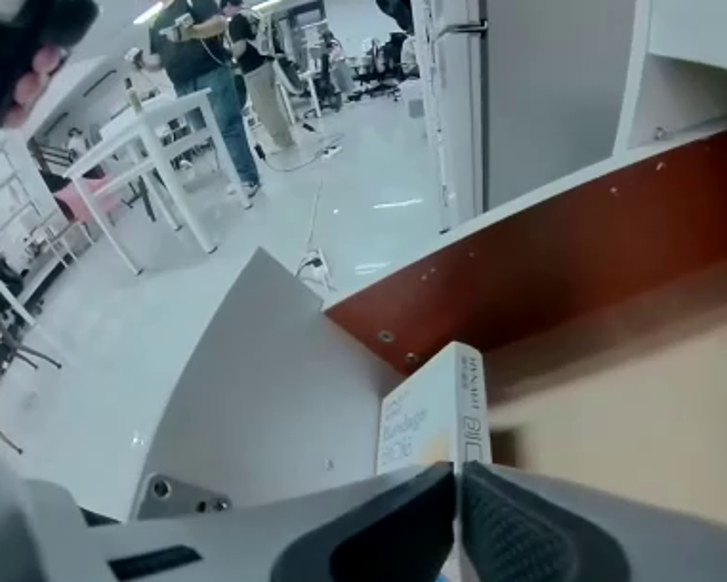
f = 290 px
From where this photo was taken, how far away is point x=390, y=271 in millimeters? 165 mm
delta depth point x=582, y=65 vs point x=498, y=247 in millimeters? 175 mm
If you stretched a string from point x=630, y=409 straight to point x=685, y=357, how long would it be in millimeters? 45 mm
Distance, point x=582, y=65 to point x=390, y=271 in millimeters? 501 mm
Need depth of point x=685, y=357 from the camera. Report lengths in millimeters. 88 mm
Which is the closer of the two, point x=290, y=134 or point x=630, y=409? point x=630, y=409
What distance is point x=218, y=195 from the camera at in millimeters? 2552 mm
